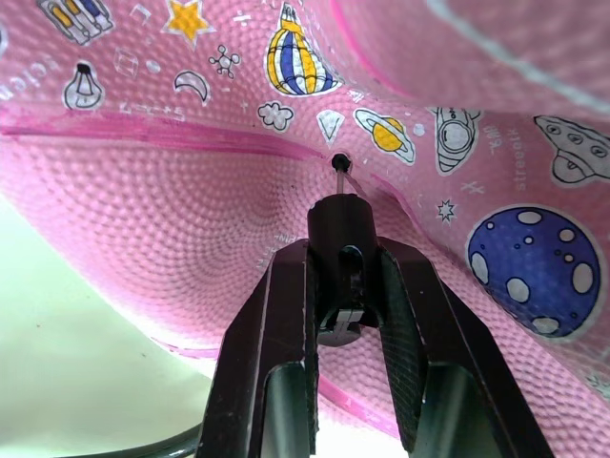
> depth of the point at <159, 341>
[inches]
About 3.8 inches.
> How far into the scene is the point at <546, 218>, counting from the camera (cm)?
About 7.4 centimetres.
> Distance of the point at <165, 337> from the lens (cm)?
It's 9.5 centimetres away.
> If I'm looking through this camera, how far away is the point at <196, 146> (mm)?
81 millimetres or so.
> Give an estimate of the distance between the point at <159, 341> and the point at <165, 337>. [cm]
I'd say 0.3 centimetres.
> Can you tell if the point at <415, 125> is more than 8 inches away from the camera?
no
